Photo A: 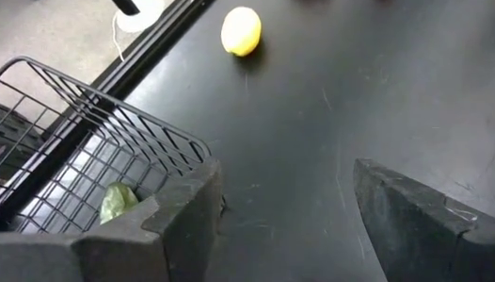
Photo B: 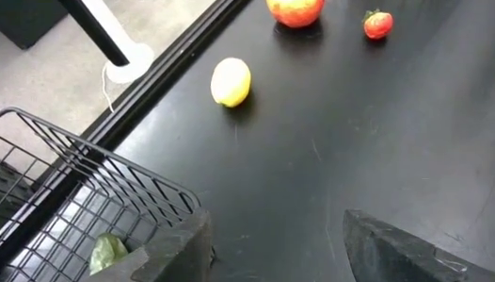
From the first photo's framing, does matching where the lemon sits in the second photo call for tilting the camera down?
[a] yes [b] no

[b]

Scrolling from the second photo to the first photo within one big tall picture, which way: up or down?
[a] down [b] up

[a]

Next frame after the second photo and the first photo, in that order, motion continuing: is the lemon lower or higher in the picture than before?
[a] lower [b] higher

[b]

